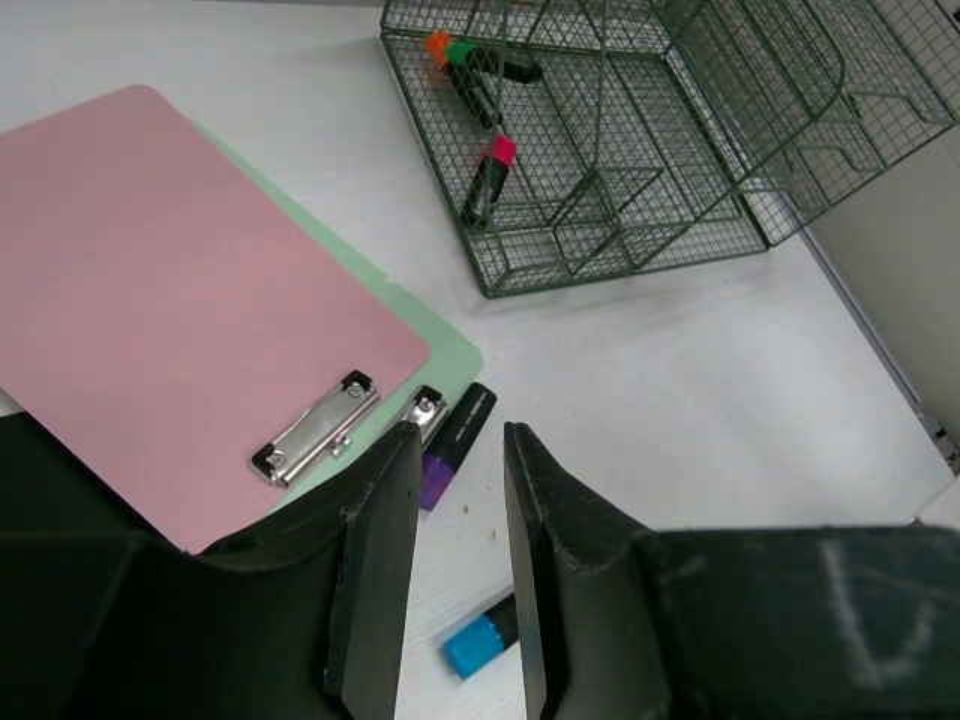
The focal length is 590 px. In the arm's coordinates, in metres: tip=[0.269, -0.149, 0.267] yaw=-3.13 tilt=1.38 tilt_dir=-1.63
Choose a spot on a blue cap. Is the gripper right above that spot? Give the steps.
Blue cap: pixel (474, 645)
Spot straight below the gripper: (319, 571)
Gap right in the picture ≈ 0.100 m
Gap up in the picture ≈ -0.040 m
Picture right, in the arm's axes = (cos(yaw), sin(yaw)) = (cos(-3.13), sin(-3.13)) = (-1.000, -0.012)
Picture up, in the arm's axes = (-sin(yaw), cos(yaw)) = (0.012, -1.000)
Move = gap right · picture right + gap up · picture up = 0.100 · (-1.000, -0.012) + (-0.040) · (0.012, -1.000) = (-0.100, 0.039) m
New position = tip + move = (0.269, -0.149) + (-0.100, 0.039) = (0.169, -0.110) m
Distance to move = √((-0.100)² + 0.039²) = 0.107 m
Lined up (within 0.02 m)? 0.107 ≥ 0.02, so no
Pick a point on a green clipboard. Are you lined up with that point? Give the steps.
Green clipboard: pixel (455, 363)
Spot straight below the gripper: (319, 571)
Gap right in the picture ≈ 0.084 m
Gap up in the picture ≈ 0.160 m
Picture right, in the arm's axes = (cos(yaw), sin(yaw)) = (cos(-3.13), sin(-3.13)) = (-1.000, -0.012)
Picture up, in the arm's axes = (-sin(yaw), cos(yaw)) = (0.012, -1.000)
Move = gap right · picture right + gap up · picture up = 0.084 · (-1.000, -0.012) + 0.160 · (0.012, -1.000) = (-0.082, -0.161) m
New position = tip + move = (0.269, -0.149) + (-0.082, -0.161) = (0.187, -0.310) m
Distance to move = √((-0.082)² + (-0.161)²) = 0.181 m
Lined up (within 0.02 m)? 0.181 ≥ 0.02, so no
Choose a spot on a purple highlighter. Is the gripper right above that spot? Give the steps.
Purple highlighter: pixel (455, 438)
Spot straight below the gripper: (319, 571)
Gap right in the picture ≈ 0.081 m
Gap up in the picture ≈ 0.094 m
Picture right, in the arm's axes = (cos(yaw), sin(yaw)) = (cos(-3.13), sin(-3.13)) = (-1.000, -0.012)
Picture up, in the arm's axes = (-sin(yaw), cos(yaw)) = (0.012, -1.000)
Move = gap right · picture right + gap up · picture up = 0.081 · (-1.000, -0.012) + 0.094 · (0.012, -1.000) = (-0.080, -0.095) m
New position = tip + move = (0.269, -0.149) + (-0.080, -0.095) = (0.189, -0.244) m
Distance to move = √((-0.080)² + (-0.095)²) = 0.124 m
Lined up (within 0.02 m)? 0.124 ≥ 0.02, so no
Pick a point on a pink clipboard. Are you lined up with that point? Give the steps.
Pink clipboard: pixel (177, 321)
Spot straight below the gripper: (319, 571)
Gap right in the picture ≈ -0.112 m
Gap up in the picture ≈ 0.150 m
Picture right, in the arm's axes = (cos(yaw), sin(yaw)) = (cos(-3.13), sin(-3.13)) = (-1.000, -0.012)
Picture up, in the arm's axes = (-sin(yaw), cos(yaw)) = (0.012, -1.000)
Move = gap right · picture right + gap up · picture up = -0.112 · (-1.000, -0.012) + 0.150 · (0.012, -1.000) = (0.114, -0.149) m
New position = tip + move = (0.269, -0.149) + (0.114, -0.149) = (0.383, -0.298) m
Distance to move = √(0.114² + (-0.149)²) = 0.188 m
Lined up (within 0.02 m)? 0.188 ≥ 0.02, so no
